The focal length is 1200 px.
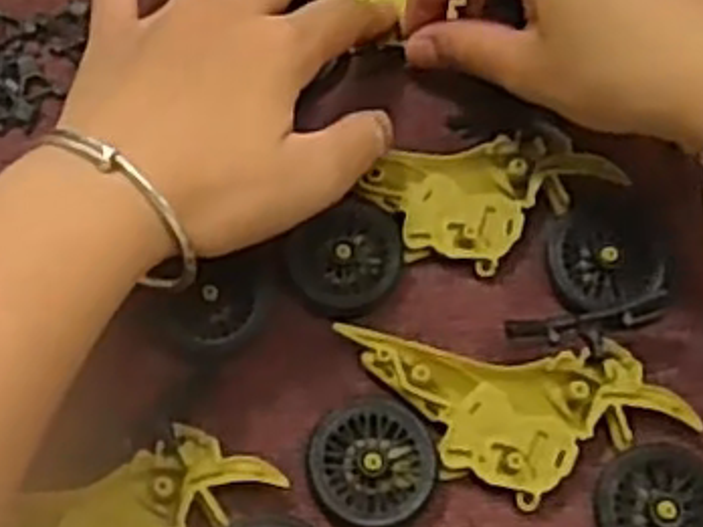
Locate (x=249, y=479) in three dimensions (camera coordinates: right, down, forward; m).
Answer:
(-0.030, 0.063, 0.356)

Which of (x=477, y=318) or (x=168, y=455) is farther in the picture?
(x=477, y=318)

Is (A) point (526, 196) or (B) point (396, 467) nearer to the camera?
(B) point (396, 467)

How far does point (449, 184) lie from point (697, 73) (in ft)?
0.31

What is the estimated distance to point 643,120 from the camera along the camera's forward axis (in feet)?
1.14

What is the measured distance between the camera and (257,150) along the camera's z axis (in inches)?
13.22

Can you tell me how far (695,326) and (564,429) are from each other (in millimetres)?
61

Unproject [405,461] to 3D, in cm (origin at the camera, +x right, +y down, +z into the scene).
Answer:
(1.5, 5.8, 36.7)

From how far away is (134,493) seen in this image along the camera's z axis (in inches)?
13.85

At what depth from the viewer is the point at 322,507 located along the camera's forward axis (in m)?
0.36

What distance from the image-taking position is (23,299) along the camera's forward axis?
0.940 feet

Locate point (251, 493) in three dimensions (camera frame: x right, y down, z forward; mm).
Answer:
(-30, 67, 357)

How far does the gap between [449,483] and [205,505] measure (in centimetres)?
7.3

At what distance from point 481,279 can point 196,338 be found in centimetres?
9.5

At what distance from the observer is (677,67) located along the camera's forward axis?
33.5cm

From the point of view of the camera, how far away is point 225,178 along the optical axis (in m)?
0.33

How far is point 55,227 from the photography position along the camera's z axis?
298 millimetres

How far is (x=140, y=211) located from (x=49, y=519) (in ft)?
0.32

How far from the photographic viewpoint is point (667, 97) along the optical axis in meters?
0.34

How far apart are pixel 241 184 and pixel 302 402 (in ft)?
0.25

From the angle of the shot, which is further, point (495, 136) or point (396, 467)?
point (495, 136)
